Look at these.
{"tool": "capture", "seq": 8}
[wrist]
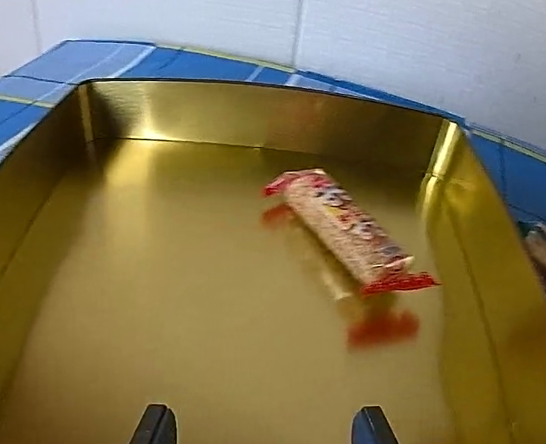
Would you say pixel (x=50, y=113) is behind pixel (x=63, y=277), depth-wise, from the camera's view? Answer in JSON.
{"estimate": true}

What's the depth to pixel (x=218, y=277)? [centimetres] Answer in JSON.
{"estimate_cm": 24.6}

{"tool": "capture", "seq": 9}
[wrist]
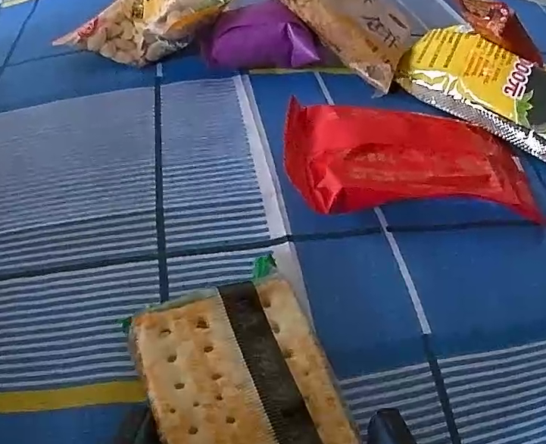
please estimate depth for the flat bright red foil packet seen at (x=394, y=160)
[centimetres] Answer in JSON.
{"estimate_cm": 17.1}

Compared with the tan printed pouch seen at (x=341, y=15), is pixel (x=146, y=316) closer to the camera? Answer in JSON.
{"estimate": true}

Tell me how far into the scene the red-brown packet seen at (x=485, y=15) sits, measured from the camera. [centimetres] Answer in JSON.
{"estimate_cm": 18.2}

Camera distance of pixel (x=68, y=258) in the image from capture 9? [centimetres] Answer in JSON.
{"estimate_cm": 15.2}

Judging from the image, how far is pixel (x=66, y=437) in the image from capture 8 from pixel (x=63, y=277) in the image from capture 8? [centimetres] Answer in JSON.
{"estimate_cm": 9.4}

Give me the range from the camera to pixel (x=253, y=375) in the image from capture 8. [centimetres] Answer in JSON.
{"estimate_cm": 20.2}

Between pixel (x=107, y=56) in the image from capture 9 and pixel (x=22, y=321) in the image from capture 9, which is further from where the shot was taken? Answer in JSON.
{"estimate": "pixel (x=107, y=56) in the image from capture 9"}

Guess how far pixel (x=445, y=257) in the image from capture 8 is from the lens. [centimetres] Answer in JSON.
{"estimate_cm": 27.7}

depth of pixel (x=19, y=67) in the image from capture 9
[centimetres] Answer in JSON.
{"estimate_cm": 23.6}

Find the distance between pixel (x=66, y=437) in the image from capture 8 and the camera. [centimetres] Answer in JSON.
{"estimate_cm": 16.7}

